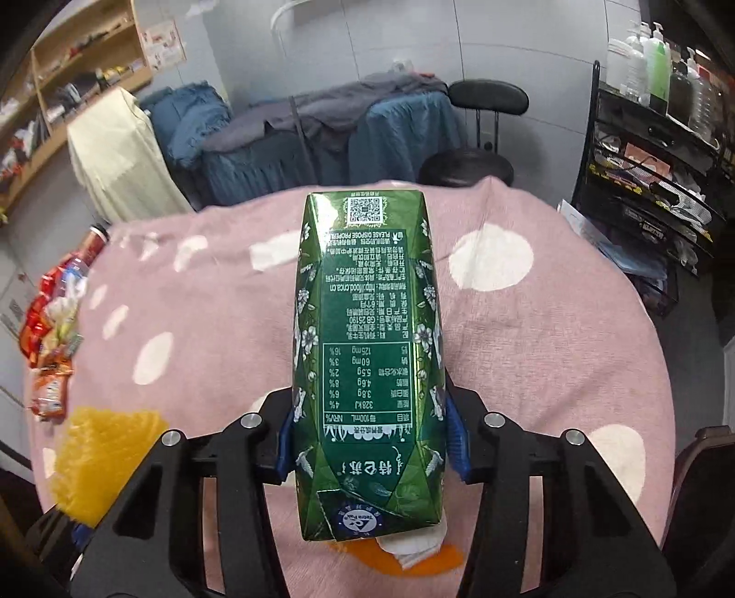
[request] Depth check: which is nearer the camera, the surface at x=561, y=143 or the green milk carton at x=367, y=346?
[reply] the green milk carton at x=367, y=346
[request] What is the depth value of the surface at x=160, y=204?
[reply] approx. 107.3 cm
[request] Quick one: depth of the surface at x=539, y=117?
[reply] approx. 77.3 cm
